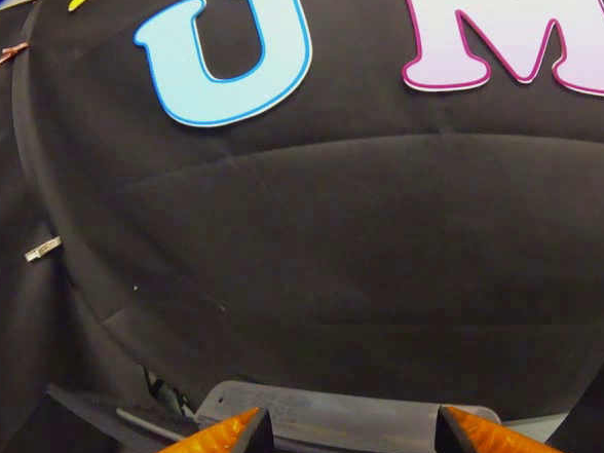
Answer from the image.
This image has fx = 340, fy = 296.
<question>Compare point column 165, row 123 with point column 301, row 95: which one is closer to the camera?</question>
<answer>point column 301, row 95</answer>
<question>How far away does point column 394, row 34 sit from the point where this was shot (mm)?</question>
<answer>367</answer>
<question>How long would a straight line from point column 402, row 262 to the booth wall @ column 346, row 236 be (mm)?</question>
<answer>100</answer>
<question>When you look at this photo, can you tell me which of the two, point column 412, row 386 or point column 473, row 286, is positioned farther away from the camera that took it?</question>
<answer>point column 412, row 386</answer>
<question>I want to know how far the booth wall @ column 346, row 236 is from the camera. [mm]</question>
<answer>528</answer>
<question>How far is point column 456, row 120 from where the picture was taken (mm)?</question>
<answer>392</answer>
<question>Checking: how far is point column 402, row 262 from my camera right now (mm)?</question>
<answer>512</answer>
